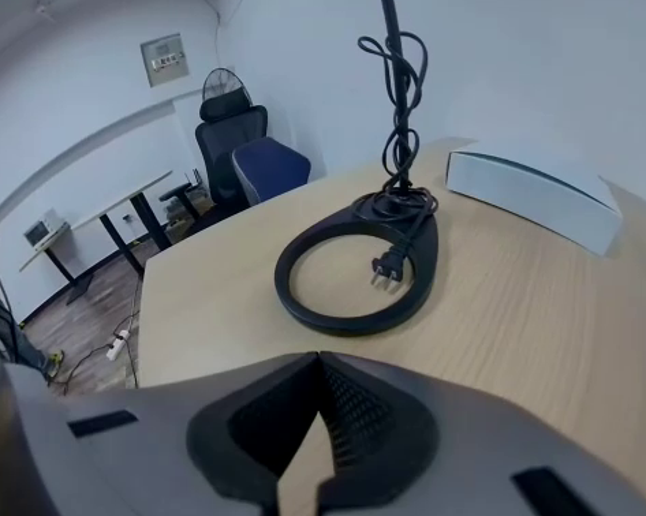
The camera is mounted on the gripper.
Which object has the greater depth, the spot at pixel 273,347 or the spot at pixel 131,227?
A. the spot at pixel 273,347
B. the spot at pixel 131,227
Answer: B
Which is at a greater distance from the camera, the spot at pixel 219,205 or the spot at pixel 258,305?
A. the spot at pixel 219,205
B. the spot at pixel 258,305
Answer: A
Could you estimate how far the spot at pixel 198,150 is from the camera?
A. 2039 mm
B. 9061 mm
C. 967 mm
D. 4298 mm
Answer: A
